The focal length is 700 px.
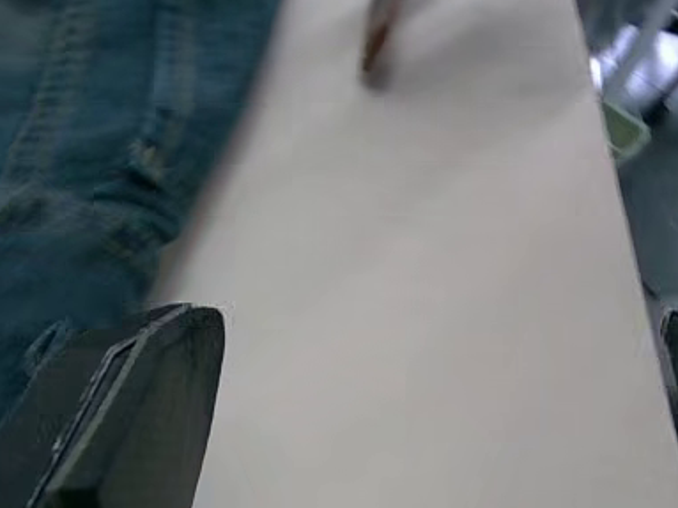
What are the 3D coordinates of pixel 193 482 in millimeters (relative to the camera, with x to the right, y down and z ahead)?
(-18, 28, 87)

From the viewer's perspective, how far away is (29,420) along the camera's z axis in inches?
2.53

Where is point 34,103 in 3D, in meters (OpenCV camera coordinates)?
(-0.119, -0.059, 0.290)

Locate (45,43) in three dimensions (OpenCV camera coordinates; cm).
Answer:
(-12.5, -9.0, 31.7)

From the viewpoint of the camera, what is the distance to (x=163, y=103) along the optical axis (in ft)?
0.923

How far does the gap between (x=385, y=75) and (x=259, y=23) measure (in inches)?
2.50

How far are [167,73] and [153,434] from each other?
249 mm

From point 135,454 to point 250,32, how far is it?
284 millimetres

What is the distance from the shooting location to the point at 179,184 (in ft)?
0.840

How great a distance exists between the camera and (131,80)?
0.296 metres

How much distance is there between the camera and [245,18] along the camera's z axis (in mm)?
328

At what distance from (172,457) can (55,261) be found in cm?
16.0

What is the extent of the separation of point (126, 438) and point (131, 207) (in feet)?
0.615

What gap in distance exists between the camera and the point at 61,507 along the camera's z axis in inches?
2.27

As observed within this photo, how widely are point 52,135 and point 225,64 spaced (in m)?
0.077

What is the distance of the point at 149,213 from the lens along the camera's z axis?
24.4 centimetres

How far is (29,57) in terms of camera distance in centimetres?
31.1

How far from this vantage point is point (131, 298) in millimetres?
223
